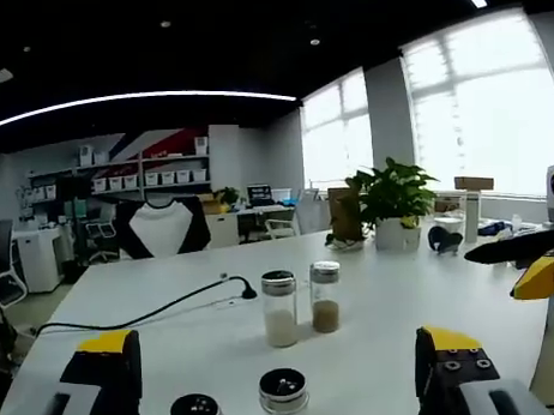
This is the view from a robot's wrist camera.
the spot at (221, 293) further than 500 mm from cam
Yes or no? Yes.
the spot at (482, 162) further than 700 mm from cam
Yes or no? Yes.
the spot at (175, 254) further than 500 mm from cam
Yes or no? Yes.
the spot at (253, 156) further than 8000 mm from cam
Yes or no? No.
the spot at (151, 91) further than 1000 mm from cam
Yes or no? Yes.
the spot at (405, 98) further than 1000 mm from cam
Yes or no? Yes.
